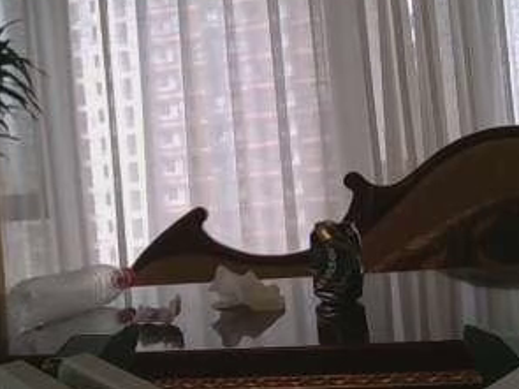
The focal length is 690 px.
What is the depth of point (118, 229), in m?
3.04
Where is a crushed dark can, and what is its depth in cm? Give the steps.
Pixel: (335, 240)
Opposite edges: (312, 264), (361, 264)
Apparent span = 361 − 312 = 49 px
Real span ≈ 5.8 cm
Distance from the camera = focal length × real span ÷ apparent span = 690 × 5.8 ÷ 49 = 81.7 cm
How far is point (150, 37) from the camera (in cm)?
301.3
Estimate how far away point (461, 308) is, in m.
0.72
